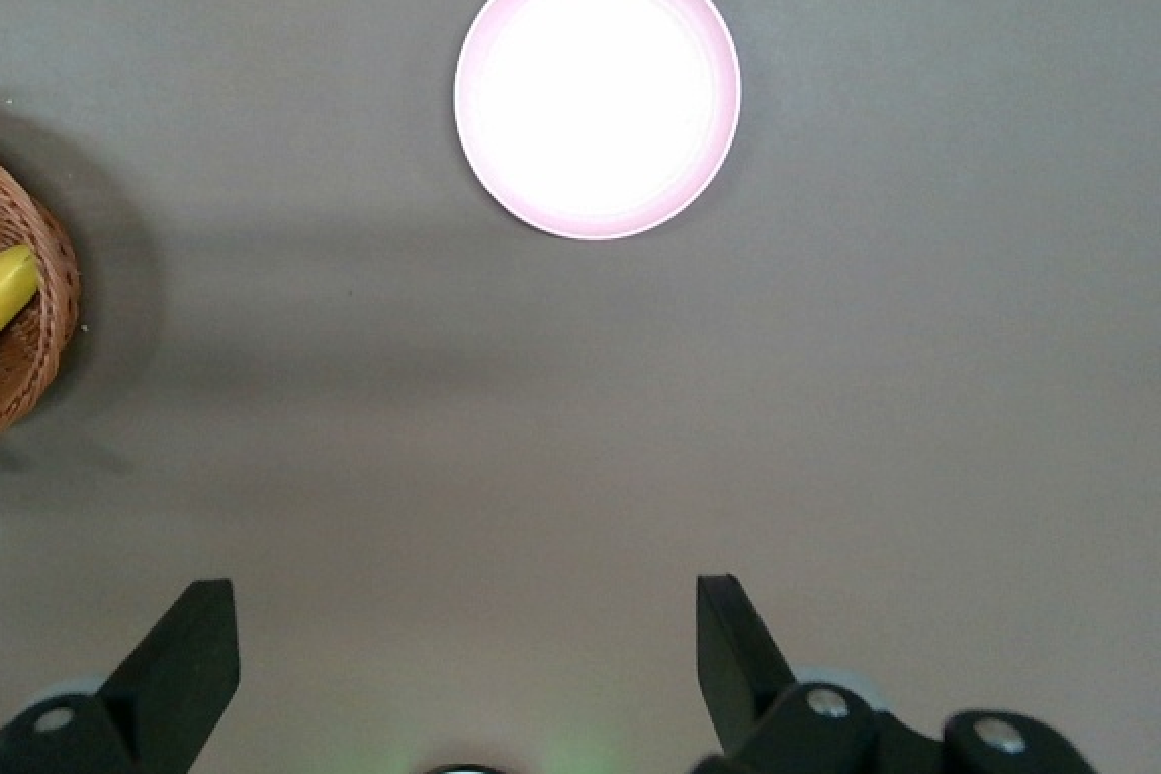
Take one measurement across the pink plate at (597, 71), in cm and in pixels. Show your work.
Real size ≈ 19.4 cm
Edge pixels: (456, 93), (739, 93)
Size in pixels = 739 − 456 = 283 px
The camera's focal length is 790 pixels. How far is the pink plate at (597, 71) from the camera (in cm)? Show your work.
Distance from the camera = focal length × real size ÷ size in pixels = 790 × 19.4 ÷ 283 = 54.2 cm
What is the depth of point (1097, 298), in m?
0.573
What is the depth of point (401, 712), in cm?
68.6
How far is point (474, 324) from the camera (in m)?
0.603
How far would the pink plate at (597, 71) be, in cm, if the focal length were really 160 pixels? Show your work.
Distance from the camera = focal length × real size ÷ size in pixels = 160 × 19.4 ÷ 283 = 11.0 cm
